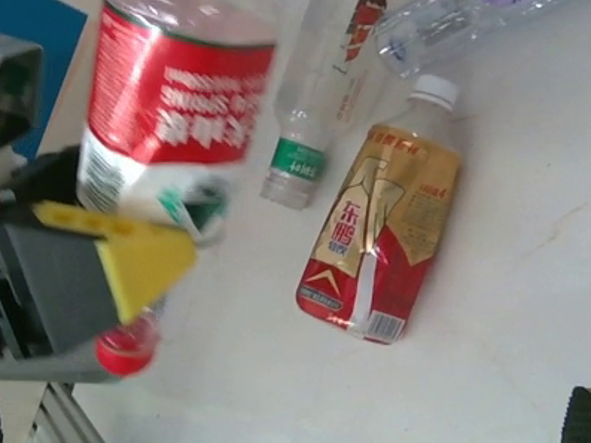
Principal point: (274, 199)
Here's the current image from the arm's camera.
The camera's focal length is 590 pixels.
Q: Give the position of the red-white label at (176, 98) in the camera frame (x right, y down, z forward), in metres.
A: (-0.035, -0.036, 0.207)
